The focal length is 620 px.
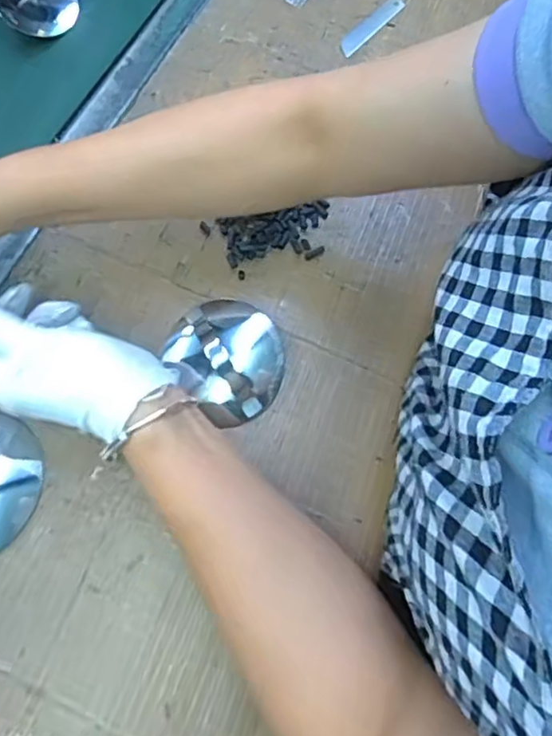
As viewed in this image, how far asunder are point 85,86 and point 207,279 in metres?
0.220

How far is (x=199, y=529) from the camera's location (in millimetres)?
367

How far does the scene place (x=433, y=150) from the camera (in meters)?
0.323

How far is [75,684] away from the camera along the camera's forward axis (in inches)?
16.37

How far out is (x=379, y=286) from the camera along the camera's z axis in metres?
0.488

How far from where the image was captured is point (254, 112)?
33.5 centimetres

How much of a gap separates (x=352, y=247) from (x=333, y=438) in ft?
0.475

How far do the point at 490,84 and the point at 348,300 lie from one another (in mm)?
242

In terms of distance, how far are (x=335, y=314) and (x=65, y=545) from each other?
0.754 feet

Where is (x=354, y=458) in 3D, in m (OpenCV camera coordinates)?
(0.053, 0.050, 0.459)

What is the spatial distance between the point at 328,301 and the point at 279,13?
0.980ft

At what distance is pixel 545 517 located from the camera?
0.826ft

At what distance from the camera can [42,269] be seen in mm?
463

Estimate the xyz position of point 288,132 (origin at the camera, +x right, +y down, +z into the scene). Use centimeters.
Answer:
(0.8, -13.8, 33.9)

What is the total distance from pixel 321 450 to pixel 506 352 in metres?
0.207

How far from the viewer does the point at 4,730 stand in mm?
408

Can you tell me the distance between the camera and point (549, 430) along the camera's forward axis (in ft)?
0.832

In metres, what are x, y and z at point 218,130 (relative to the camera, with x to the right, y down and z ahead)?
(-0.034, -0.139, 0.339)
